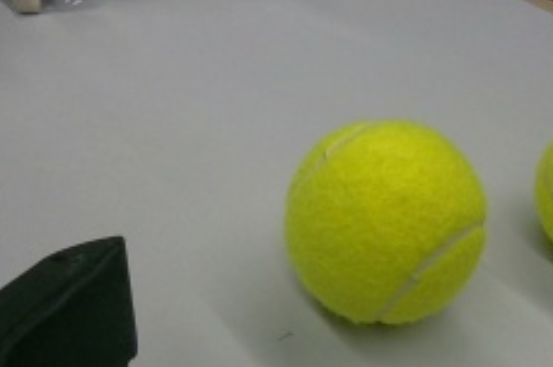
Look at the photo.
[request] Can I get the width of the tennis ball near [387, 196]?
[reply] 5.9 centimeters
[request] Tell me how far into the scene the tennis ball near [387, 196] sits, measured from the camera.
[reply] 14.4 centimeters
